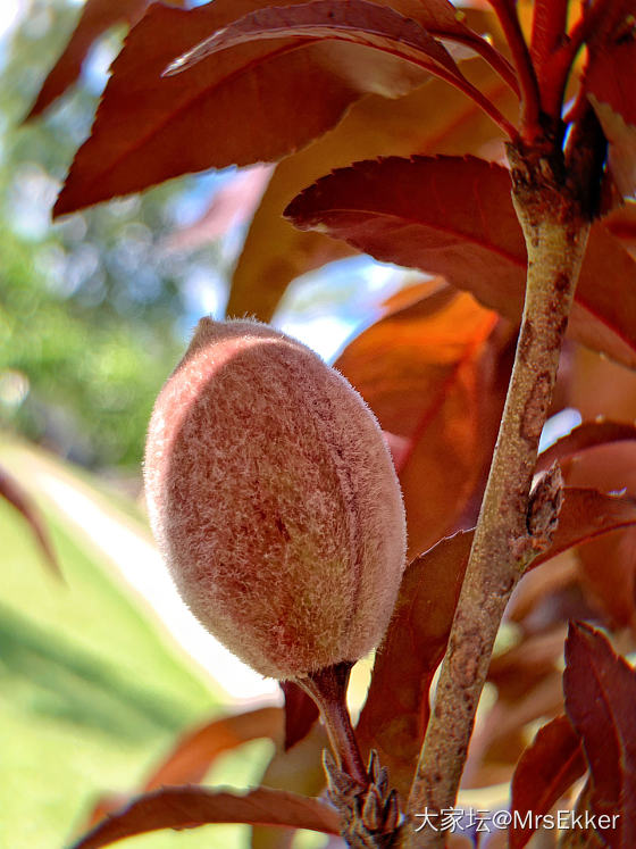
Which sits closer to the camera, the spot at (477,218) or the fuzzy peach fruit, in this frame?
The fuzzy peach fruit.
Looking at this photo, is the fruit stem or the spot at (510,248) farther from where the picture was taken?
The spot at (510,248).
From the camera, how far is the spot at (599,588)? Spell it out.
Two hundred nineteen millimetres.
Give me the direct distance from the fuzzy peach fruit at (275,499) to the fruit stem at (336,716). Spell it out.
Twenty-five millimetres.
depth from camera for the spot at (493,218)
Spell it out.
One hundred seventy-three millimetres.
